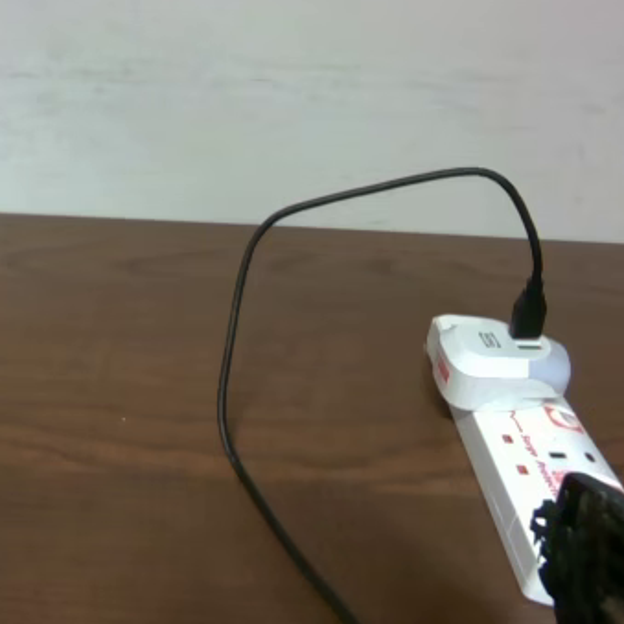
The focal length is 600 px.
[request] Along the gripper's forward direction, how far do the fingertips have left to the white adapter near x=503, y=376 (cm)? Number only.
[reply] 21.1
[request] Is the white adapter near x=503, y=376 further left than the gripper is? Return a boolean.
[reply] False
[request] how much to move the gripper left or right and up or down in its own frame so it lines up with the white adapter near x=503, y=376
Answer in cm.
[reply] right: 14.3 / down: 9.2
